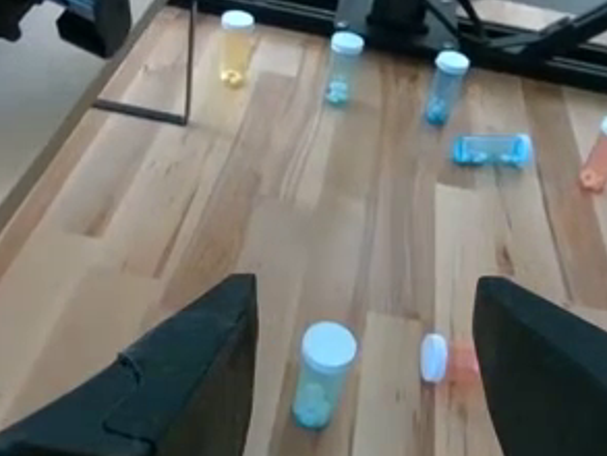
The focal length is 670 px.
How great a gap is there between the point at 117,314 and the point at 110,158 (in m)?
0.144

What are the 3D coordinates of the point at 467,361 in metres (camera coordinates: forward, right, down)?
(0.410, 0.099, 0.081)

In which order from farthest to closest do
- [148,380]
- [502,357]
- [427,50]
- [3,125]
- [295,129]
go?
[427,50], [295,129], [3,125], [502,357], [148,380]

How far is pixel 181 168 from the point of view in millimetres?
501

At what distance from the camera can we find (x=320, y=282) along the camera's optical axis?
0.440 meters

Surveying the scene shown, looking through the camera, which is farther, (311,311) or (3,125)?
(311,311)

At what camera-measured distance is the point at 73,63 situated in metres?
0.324

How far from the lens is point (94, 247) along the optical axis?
0.434 meters

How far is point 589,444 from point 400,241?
15.99 inches

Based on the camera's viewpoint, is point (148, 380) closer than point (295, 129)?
Yes

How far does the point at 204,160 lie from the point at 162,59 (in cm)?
14.9

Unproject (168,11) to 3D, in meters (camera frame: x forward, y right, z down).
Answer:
(0.673, -0.137, -0.220)

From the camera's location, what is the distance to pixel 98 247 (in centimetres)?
43.4

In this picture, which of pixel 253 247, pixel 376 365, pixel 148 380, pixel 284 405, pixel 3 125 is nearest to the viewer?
pixel 148 380

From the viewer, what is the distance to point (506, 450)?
95mm

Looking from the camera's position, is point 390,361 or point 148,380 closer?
point 148,380

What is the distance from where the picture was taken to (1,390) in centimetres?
35.7

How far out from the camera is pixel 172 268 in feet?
1.416

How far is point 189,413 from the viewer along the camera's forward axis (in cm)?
6.6

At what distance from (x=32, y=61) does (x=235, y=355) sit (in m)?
0.283

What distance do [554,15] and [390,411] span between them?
61.1cm

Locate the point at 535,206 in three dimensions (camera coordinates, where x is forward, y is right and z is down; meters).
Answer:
(0.528, 0.184, -0.018)

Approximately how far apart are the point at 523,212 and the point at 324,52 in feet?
0.847
